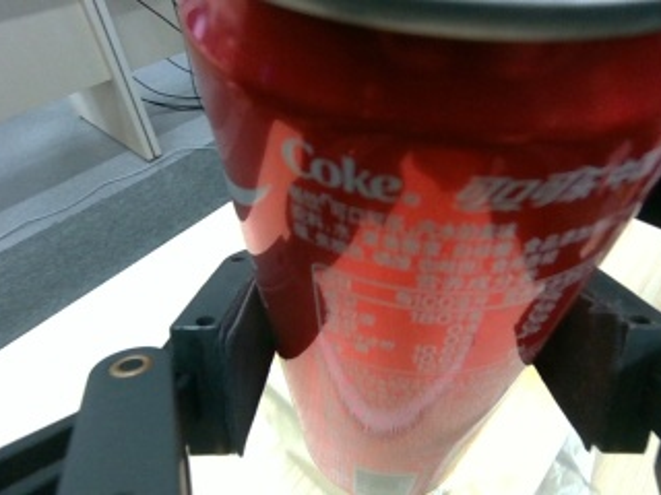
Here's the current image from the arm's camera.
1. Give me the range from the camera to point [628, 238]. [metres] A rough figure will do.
Around 0.44 metres.
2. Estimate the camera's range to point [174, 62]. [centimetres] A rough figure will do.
Around 222 centimetres.
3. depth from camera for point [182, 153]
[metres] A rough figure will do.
Around 1.75 metres.
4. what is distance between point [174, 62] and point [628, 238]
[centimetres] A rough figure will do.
Around 225 centimetres.
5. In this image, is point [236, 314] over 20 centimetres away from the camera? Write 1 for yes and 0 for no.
0
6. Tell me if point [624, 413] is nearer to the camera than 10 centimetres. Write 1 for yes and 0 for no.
1
